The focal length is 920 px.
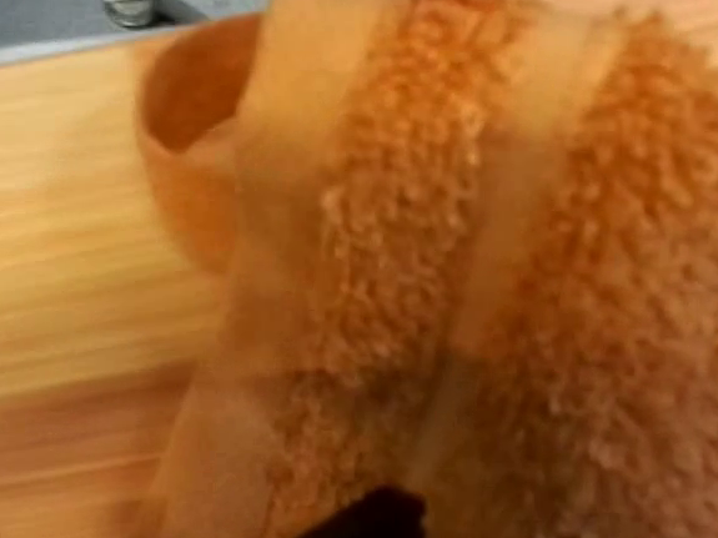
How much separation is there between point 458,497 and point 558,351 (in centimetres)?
2.6

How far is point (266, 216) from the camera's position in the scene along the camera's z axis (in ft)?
0.416

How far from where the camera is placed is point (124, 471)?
13.8cm

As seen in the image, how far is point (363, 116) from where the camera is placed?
12.3cm

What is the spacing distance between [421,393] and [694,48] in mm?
60

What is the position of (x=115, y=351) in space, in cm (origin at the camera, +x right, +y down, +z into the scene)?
(-3.5, 1.2, 13.6)

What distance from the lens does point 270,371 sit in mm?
130

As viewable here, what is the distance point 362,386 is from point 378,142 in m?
0.034

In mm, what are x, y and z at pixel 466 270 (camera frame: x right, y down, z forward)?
(15, 0, 125)

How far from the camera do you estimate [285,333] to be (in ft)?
0.423

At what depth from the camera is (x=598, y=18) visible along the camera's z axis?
12.3cm

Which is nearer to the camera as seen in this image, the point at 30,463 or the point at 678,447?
the point at 678,447

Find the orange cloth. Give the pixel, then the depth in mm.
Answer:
(654, 315), 118 mm

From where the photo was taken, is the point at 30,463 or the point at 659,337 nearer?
the point at 659,337

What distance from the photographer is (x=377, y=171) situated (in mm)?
122

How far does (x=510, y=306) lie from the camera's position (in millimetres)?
123

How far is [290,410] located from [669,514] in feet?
0.179
